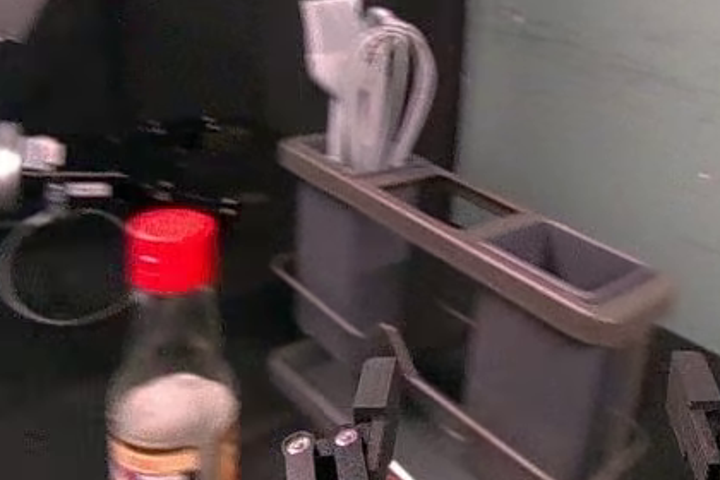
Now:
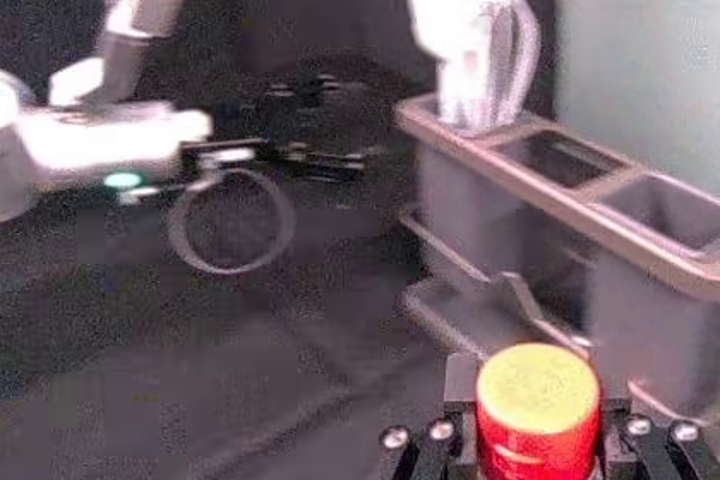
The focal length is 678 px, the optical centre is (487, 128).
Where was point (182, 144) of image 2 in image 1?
[24, 171]
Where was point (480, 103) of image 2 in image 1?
[370, 144]
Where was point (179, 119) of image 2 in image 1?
[25, 143]
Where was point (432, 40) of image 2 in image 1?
[326, 73]
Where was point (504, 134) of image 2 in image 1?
[393, 175]
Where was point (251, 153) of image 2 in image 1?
[108, 189]
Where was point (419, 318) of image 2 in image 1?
[283, 384]
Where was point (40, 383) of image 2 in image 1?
out of view
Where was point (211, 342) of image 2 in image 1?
[26, 405]
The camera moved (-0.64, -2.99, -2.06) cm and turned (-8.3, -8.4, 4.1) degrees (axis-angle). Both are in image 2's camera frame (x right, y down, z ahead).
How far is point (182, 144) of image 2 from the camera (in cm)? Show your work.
Same point in image 1: (24, 171)
Lens distortion: small
Corrected for the turn = (24, 171) rotated by (8.3, 8.4, -4.1) degrees = (158, 100)
Parallax in y = 100 - 144 = -44 px
Pixels from centre = 100 - 128 = -28 px
Depth = (focal length · move down - pixels from centre · move ahead) / parallax = (678 · (-2.99) - (-28) · (-2.06)) / (-44) = (-2027.22 - 57.68) / (-44) = -2084.9 / (-44) = 47.4 cm
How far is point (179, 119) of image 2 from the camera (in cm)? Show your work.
Same point in image 1: (25, 143)
Lens distortion: small
Corrected for the turn = (25, 143) rotated by (8.3, 8.4, -4.1) degrees = (155, 74)
Parallax in y = 74 - 119 = -45 px
Pixels from centre = 74 - 128 = -54 px
Depth = (focal length · move down - pixels from centre · move ahead) / parallax = (678 · (-2.99) - (-54) · (-2.06)) / (-45) = (-2027.22 - 111.24) / (-45) = -2138.46 / (-45) = 47.5 cm
